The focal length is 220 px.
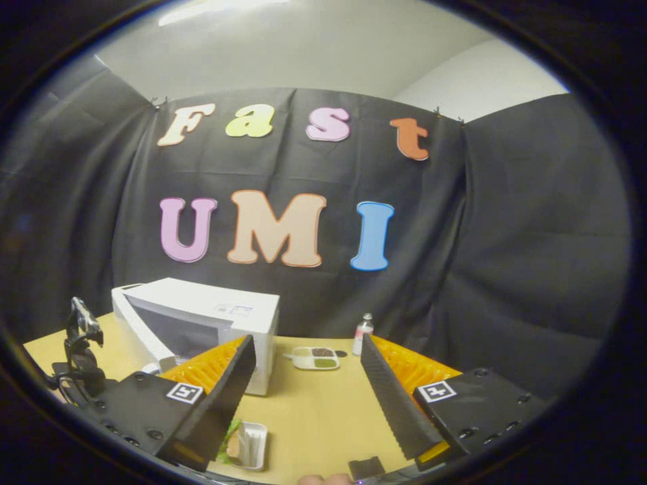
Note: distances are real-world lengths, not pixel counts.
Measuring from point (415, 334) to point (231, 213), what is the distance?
1037mm

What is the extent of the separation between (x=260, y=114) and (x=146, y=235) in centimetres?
81.4

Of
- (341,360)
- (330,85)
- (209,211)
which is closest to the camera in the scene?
(341,360)

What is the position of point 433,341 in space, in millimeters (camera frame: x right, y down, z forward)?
(538, 536, 842)

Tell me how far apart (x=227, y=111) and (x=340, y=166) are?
0.636m

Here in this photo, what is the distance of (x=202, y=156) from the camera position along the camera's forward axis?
0.764 meters

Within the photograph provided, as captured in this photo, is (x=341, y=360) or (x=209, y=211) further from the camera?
(x=209, y=211)

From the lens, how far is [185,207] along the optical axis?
2.489ft

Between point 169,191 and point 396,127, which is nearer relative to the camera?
point 169,191

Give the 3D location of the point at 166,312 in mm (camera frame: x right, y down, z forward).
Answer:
(-370, 187, 386)

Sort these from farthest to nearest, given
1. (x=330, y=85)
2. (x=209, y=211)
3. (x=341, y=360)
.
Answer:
(x=330, y=85), (x=209, y=211), (x=341, y=360)

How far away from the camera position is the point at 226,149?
0.783 metres

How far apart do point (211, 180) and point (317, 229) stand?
497 millimetres

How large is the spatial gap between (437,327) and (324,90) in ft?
4.726

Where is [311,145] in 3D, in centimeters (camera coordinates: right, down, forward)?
(-4.4, -46.4, 82.8)

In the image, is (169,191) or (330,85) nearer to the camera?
(169,191)

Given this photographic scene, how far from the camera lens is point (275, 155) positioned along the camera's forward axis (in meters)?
0.804

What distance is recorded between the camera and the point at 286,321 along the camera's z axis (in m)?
0.816

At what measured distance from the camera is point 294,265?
2.673 ft

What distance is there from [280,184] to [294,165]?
0.109 meters

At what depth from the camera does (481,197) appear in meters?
0.755

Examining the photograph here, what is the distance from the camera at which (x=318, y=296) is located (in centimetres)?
82.6

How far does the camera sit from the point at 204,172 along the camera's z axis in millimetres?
768
